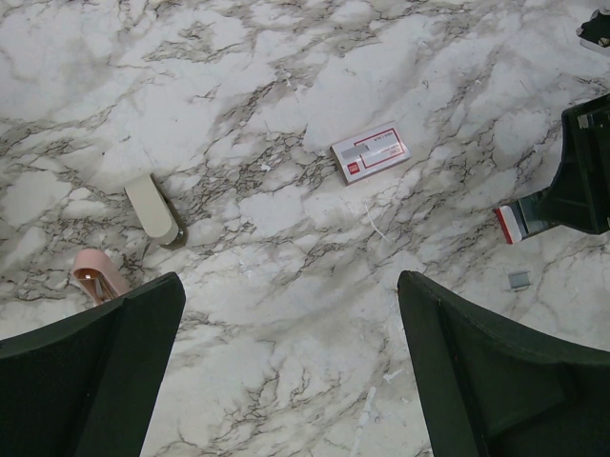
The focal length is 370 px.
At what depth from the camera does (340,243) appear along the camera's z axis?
34.7 centimetres

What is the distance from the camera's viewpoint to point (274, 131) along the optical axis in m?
0.351

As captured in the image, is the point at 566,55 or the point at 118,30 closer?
the point at 118,30

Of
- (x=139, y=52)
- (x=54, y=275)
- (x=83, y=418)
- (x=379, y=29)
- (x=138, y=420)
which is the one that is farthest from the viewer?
(x=379, y=29)

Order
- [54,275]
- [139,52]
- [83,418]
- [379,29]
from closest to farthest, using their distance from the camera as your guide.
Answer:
[83,418] → [54,275] → [139,52] → [379,29]

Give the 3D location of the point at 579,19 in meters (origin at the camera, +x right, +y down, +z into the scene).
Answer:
(0.298, -0.235, 0.407)

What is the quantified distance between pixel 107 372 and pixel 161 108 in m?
0.304

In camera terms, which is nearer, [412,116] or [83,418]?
[83,418]

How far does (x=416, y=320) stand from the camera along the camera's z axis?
128 mm

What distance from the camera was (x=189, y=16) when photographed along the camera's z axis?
35.4 cm

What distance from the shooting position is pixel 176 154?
13.32 inches

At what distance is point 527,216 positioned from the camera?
1.191 feet

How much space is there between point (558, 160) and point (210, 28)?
0.375m

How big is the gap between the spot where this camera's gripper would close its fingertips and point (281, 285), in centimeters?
19.0

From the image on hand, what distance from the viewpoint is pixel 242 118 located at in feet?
1.146

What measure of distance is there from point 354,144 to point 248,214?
117 mm

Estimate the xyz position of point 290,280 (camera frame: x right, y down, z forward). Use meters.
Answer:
(-0.016, 0.042, 0.338)

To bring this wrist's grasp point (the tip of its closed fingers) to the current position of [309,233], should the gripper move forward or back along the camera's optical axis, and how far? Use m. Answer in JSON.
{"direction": "forward", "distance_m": 0.195}

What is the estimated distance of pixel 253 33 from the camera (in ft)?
1.181

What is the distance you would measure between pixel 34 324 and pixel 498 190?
0.440 meters

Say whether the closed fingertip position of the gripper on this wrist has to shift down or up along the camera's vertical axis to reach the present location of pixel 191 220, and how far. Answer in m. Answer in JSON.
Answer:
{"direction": "up", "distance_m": 0.030}

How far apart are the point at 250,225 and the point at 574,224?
279 millimetres

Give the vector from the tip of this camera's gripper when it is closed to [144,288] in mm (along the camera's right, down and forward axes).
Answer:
(-46, -1, -28)

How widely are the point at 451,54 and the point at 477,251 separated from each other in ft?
0.671

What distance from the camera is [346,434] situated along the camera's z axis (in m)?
0.329

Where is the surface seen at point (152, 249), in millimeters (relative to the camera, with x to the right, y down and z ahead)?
(-137, 14, 326)

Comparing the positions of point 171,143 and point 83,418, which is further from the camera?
point 171,143
